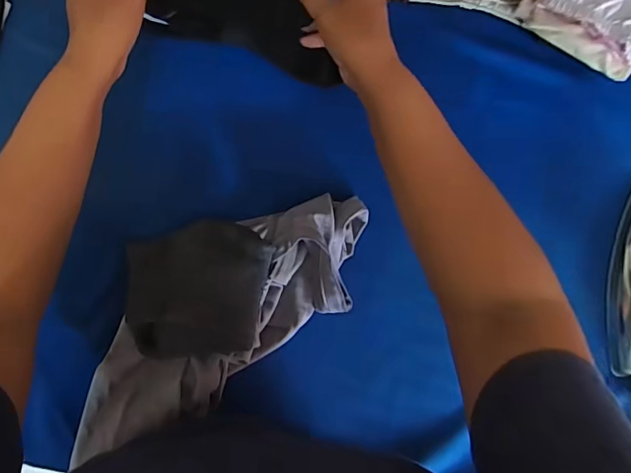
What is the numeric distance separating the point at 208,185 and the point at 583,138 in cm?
41.7

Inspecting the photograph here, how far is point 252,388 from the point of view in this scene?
0.465 metres

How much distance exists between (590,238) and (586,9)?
0.240 m

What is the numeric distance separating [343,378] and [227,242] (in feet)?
0.607

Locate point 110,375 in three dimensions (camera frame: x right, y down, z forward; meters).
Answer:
(-0.200, 0.134, 0.416)

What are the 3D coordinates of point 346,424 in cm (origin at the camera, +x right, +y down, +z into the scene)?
(2.4, 18.1, 46.9)

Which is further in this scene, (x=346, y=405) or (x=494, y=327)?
(x=346, y=405)

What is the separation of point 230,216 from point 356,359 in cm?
19.4

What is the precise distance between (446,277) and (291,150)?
204 millimetres

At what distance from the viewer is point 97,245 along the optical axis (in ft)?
1.402

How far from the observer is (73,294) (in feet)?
1.380

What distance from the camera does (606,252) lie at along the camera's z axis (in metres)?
0.546

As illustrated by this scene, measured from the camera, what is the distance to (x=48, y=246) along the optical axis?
287 mm

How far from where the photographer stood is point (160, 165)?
1.430 feet

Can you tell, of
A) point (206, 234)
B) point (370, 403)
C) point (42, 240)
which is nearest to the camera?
point (42, 240)

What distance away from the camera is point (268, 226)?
17.78 inches

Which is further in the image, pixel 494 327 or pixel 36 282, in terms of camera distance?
pixel 494 327

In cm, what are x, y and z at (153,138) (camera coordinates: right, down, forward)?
(-17.2, -10.4, 43.1)

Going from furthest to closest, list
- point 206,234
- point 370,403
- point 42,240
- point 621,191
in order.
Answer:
point 621,191 → point 370,403 → point 206,234 → point 42,240

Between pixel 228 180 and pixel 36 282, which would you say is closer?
pixel 36 282

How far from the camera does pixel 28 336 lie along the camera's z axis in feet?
0.923

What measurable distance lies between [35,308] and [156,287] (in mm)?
127

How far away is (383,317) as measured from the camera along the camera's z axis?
0.480 m
